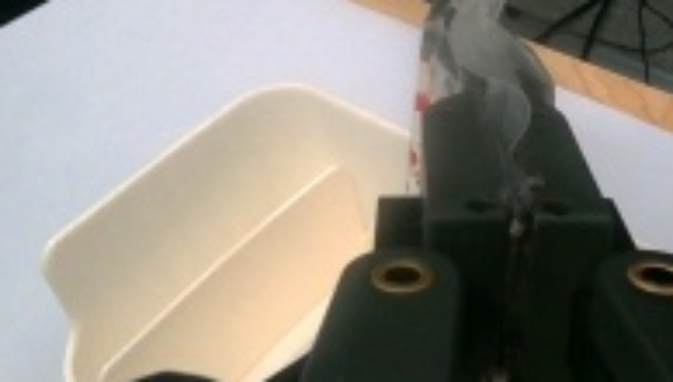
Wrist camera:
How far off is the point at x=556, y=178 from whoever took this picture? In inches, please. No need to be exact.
About 3 in from the camera.

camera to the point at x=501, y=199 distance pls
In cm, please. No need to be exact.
Approximately 8 cm.

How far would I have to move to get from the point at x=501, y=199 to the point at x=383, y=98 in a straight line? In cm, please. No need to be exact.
Roughly 37 cm.

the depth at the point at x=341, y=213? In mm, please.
The depth is 333 mm.

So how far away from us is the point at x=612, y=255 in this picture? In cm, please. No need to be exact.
8 cm, roughly.

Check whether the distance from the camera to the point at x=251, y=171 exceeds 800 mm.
No

